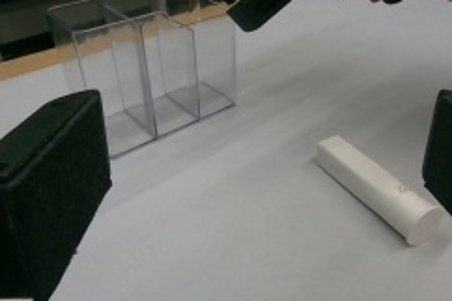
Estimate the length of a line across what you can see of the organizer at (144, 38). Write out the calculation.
Real size: about 13.3 cm
Edges: (69, 86), (234, 33)
Size in pixels = sqrt((234 - 69)^2 + (86 - 33)^2) = 173 px
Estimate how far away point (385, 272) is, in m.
0.222
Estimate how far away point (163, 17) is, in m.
0.281
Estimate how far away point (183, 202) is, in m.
0.270
